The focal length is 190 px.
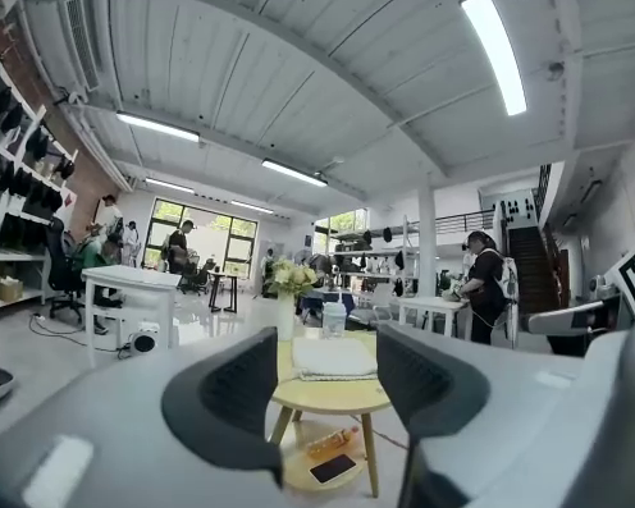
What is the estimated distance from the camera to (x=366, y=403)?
0.352 metres

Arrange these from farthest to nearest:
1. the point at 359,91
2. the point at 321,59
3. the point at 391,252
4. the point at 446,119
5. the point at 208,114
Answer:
the point at 391,252
the point at 208,114
the point at 446,119
the point at 359,91
the point at 321,59

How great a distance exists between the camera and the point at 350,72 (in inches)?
55.75

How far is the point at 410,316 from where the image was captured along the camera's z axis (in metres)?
3.151

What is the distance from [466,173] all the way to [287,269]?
349.7cm

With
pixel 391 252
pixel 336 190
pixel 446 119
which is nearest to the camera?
pixel 446 119

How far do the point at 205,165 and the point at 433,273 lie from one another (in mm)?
4964

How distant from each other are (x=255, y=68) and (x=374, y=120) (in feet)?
5.074

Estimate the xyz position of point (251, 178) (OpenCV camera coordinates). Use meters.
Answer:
(-1.538, -1.715, 4.144)

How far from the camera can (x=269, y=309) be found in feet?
14.891

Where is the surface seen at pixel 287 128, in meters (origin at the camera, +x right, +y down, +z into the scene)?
(-0.455, -1.785, 2.422)

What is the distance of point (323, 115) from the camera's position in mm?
2109

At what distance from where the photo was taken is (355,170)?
340.9cm

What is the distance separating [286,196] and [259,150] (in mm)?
2170

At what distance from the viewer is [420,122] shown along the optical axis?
75.49 inches

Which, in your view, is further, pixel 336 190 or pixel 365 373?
pixel 336 190

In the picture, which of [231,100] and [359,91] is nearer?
[359,91]

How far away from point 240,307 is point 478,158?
5.522 metres

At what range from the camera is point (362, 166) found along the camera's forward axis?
3245mm

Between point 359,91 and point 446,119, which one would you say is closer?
point 359,91

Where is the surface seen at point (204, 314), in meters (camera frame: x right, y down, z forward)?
(-2.090, 1.137, 3.296)

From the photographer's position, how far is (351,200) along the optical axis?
4729 millimetres

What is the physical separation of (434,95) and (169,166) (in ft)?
16.739
